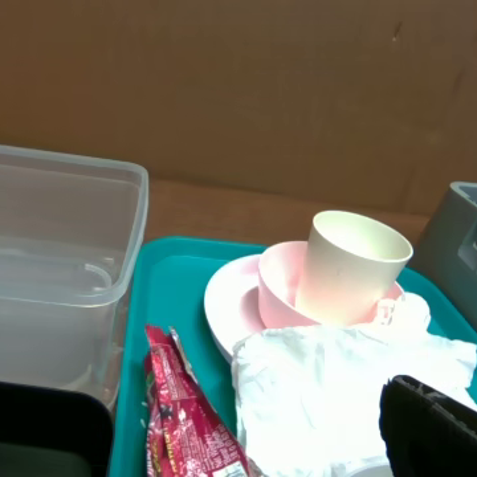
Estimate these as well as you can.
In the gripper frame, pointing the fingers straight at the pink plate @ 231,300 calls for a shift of 1.8 in right and 5.4 in down.
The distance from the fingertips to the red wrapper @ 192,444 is 7.0 in.
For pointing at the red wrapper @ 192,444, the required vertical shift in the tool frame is down.
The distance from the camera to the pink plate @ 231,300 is 14.7 in.
